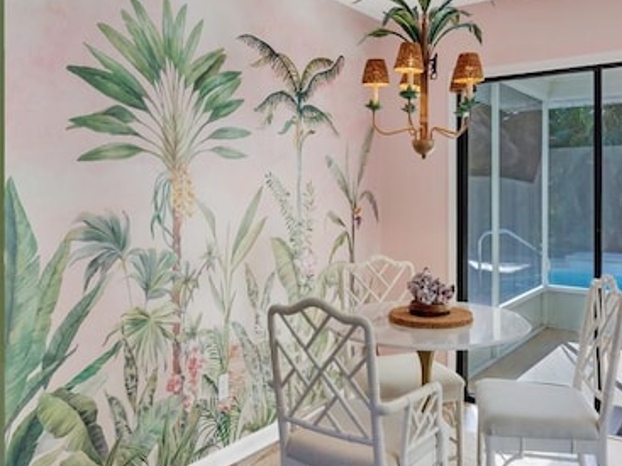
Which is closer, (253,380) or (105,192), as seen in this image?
(105,192)

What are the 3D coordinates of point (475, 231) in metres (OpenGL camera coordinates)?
(1.13, 0.02, -3.85)

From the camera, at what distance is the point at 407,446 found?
6.33 feet

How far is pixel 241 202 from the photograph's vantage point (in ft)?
9.87

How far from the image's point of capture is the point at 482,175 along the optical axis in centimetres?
382

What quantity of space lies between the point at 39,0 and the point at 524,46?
2653 millimetres

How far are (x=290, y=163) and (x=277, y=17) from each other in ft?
2.69

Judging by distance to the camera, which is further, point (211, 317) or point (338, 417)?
point (211, 317)

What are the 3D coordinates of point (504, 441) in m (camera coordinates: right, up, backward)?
(0.74, -0.79, -2.20)

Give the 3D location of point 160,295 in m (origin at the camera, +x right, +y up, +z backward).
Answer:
(-0.66, -0.27, -2.62)

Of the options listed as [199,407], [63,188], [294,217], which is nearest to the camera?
[63,188]

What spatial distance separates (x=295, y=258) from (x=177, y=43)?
54.1 inches

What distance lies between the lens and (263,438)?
127 inches

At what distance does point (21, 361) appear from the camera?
7.16 feet

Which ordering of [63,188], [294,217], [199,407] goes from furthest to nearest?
[294,217] > [199,407] > [63,188]

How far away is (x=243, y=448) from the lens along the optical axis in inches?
122

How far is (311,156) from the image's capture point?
3451 mm

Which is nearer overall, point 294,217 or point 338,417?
point 338,417

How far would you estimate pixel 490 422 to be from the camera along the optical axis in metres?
2.20

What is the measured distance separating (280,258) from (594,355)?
167 cm

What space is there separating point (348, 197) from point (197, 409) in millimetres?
1621

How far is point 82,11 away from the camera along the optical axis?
7.43 ft

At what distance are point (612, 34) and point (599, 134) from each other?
1.88 feet
